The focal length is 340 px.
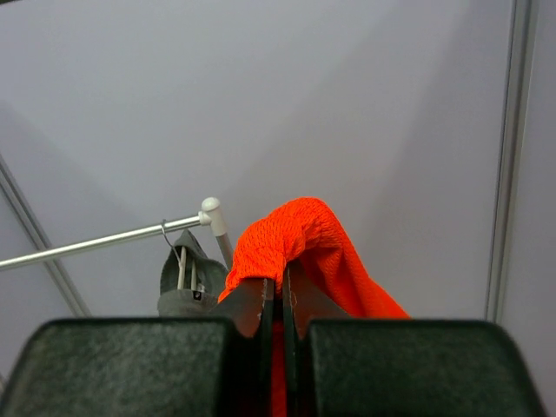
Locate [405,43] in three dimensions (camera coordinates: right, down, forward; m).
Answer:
(0.229, -0.313, 0.624)

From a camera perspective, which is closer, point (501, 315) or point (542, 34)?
point (542, 34)

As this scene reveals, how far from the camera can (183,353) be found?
3.2cm

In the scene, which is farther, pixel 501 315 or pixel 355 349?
pixel 501 315

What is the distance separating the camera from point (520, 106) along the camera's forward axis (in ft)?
2.031

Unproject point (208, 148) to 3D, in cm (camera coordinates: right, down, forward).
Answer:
(-16.5, -14.5, 77.2)

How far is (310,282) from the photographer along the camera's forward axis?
0.104 meters

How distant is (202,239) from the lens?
896 millimetres

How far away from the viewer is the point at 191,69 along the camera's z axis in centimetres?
69.5

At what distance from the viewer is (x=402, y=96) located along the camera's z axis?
0.667 metres

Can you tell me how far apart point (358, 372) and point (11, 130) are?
1.046 meters

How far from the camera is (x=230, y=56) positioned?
2.212 feet

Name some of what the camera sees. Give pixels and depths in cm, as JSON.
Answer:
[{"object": "orange-red shorts", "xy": [303, 234], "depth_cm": 12.7}]

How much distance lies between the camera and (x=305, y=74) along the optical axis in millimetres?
672

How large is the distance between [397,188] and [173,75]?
54.0 centimetres

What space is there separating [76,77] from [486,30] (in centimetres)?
82.3

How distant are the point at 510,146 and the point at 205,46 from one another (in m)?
0.635

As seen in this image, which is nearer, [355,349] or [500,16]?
[355,349]
